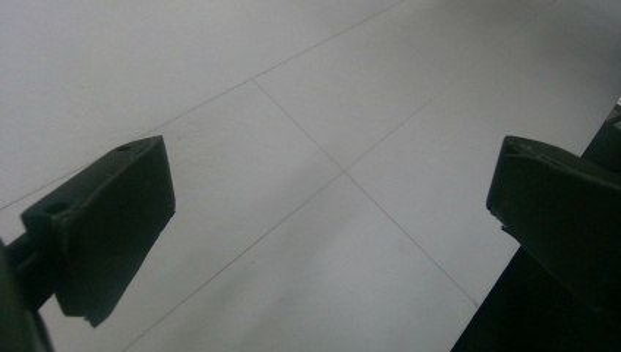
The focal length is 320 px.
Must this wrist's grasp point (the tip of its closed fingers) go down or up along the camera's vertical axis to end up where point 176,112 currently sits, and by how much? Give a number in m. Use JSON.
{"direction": "up", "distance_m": 0.035}

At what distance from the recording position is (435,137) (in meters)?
0.229

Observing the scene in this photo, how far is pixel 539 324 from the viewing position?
17.7 cm

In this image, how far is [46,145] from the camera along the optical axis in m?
0.174

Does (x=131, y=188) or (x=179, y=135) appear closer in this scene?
(x=131, y=188)

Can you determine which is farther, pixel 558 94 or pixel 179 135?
pixel 558 94

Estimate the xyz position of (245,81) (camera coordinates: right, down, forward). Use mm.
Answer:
(-45, -66, 220)

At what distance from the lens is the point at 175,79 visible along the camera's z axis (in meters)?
0.210

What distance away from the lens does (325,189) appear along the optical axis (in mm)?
193

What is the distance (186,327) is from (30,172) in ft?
0.383

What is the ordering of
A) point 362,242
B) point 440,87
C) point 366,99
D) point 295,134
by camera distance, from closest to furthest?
1. point 362,242
2. point 295,134
3. point 366,99
4. point 440,87

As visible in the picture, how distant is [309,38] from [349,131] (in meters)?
0.090

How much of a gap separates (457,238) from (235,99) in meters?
0.168

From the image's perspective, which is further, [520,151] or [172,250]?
[172,250]

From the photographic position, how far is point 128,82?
202mm

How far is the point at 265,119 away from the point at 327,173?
54mm

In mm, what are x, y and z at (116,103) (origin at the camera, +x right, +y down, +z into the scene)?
(-119, -45, 194)

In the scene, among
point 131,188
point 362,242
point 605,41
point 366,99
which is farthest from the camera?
point 605,41

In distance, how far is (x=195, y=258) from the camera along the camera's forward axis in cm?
16.1

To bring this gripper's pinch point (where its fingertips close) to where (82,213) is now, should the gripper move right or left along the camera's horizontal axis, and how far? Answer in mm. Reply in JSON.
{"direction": "left", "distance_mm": 45}

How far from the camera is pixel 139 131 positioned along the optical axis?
18.8 cm

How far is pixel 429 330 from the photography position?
0.166 m

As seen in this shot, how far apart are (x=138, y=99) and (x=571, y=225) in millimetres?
217

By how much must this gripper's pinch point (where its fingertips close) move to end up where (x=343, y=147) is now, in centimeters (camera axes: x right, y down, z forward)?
(1.7, -1.4, 10.2)

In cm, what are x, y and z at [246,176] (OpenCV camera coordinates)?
(-3.8, 0.0, 18.7)

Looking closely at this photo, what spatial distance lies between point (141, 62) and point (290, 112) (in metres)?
0.105

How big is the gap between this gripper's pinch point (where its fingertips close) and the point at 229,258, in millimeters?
87
